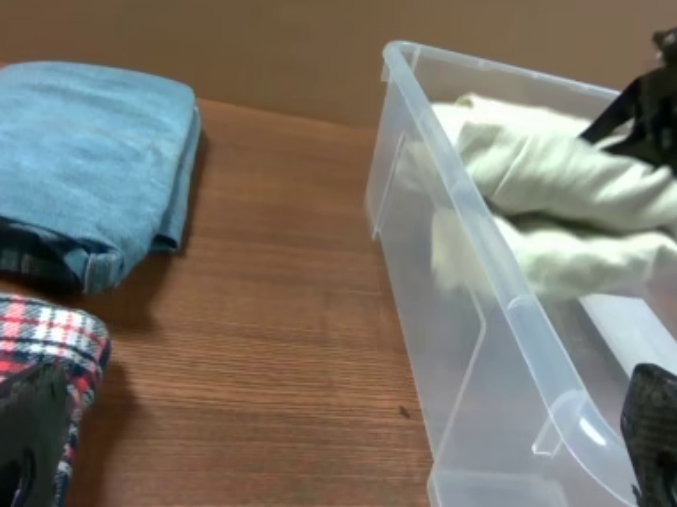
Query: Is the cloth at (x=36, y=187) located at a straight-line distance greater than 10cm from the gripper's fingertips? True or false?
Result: true
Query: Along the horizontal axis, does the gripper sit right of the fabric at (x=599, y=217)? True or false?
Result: false
